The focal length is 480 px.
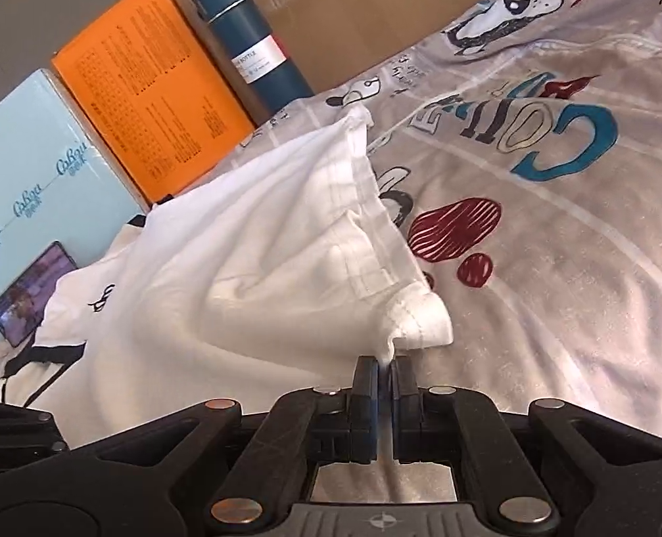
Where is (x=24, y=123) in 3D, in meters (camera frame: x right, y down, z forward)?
(-0.424, -0.191, 0.556)

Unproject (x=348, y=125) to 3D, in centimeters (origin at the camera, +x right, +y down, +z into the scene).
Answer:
(1.3, -12.0, 40.2)

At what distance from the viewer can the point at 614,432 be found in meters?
0.069

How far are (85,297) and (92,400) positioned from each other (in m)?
0.213

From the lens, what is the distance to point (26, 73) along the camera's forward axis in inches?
131.17

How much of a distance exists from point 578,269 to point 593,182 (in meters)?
0.050

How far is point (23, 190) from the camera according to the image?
1.904ft

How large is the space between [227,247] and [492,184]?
6.84 inches

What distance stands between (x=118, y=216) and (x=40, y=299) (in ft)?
0.541

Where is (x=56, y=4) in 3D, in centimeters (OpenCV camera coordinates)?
(-235.5, -214.5, 320.2)

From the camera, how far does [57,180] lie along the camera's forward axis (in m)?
0.598

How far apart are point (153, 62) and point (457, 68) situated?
0.434 metres

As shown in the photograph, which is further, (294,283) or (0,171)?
(0,171)

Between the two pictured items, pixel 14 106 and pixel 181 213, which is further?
pixel 14 106

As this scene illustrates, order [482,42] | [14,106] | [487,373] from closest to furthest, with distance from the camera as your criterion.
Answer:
[487,373] < [482,42] < [14,106]

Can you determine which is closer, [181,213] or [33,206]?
[181,213]

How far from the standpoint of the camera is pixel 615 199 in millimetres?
171

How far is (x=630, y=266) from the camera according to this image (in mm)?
150

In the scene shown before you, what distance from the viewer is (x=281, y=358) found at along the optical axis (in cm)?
19.1

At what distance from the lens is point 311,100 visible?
1.880 ft

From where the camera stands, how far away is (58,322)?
0.461 m

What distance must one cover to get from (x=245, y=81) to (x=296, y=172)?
29.7 cm

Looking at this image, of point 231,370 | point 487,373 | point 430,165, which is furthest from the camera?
point 430,165
